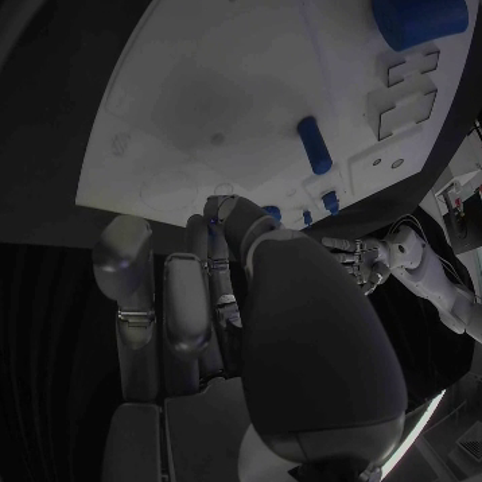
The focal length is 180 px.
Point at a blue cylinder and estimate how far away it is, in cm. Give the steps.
Location: (321, 160)
Edges: (303, 118), (325, 173)
Size in pixels = sqrt((325 - 303)**2 + (173 - 118)**2) = 59 px
Physical size ~ 4.0 cm
Depth = focal length * physical size / size in pixels = 180 * 4.0 / 59 = 12.2 cm
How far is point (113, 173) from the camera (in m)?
0.12
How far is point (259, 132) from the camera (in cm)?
12.4
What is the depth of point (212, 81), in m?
0.08
